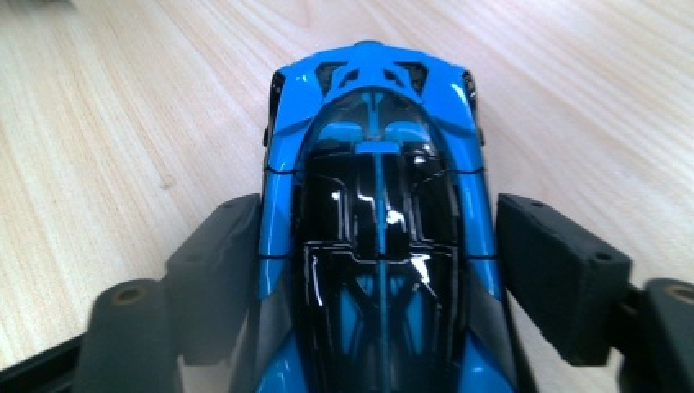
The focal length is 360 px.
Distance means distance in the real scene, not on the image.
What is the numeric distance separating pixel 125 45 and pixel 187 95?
0.048 metres

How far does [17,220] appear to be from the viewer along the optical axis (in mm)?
124

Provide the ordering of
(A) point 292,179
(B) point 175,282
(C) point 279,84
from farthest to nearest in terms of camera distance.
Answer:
(C) point 279,84
(A) point 292,179
(B) point 175,282

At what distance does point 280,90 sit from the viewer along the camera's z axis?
111 millimetres

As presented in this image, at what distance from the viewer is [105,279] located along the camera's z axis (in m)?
0.114

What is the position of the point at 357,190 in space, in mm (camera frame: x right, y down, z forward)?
(2, -1, 77)

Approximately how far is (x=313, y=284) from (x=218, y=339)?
23 millimetres

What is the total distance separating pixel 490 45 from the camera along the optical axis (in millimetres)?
155

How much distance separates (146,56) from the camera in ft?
0.520

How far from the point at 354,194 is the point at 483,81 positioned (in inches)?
3.95

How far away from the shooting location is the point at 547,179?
4.93 inches

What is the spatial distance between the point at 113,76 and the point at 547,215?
0.174 meters

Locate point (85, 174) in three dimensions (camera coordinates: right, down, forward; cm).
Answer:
(-9.7, -0.8, 13.2)

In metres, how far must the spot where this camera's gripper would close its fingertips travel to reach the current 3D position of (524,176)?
0.058

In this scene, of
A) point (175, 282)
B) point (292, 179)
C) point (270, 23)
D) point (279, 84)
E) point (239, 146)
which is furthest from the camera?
point (270, 23)

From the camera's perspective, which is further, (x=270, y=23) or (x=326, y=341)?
(x=270, y=23)

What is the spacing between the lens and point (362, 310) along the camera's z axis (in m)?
0.072

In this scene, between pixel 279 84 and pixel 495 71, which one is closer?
pixel 279 84

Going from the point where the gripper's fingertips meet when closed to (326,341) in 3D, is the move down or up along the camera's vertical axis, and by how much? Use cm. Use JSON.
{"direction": "down", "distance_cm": 2.5}

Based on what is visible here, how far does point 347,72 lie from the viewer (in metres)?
0.121

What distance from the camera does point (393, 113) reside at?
91mm

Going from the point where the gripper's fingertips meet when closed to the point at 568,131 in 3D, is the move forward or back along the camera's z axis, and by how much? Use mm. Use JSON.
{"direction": "forward", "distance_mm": 22}

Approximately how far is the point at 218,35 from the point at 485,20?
0.123 m

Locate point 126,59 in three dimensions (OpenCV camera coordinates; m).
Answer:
(-0.098, -0.061, 0.158)

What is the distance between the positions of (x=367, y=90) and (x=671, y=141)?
0.119m

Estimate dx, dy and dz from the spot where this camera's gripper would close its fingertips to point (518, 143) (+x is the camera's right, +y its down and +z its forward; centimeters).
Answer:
(5.5, -2.6, 2.0)
